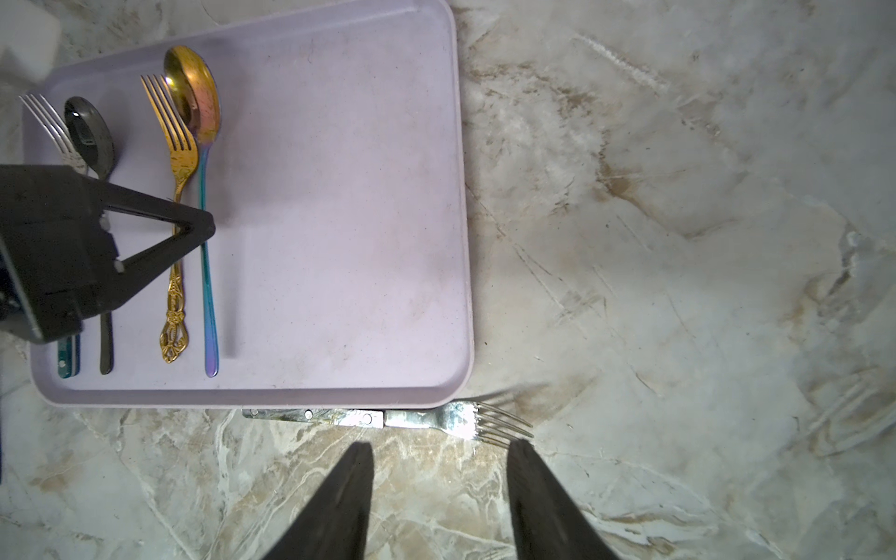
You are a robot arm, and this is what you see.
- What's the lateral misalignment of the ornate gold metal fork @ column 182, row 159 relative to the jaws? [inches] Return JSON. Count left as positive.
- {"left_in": 8.3}
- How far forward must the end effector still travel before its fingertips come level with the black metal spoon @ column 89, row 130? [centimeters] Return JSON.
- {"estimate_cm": 20.5}
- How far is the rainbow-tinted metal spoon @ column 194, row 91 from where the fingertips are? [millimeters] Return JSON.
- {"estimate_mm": 261}
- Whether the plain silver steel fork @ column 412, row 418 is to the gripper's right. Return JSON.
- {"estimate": false}
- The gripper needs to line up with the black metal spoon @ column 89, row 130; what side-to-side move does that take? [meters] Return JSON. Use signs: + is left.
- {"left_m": 0.281}
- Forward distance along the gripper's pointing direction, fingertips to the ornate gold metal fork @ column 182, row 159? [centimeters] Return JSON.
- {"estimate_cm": 20.0}
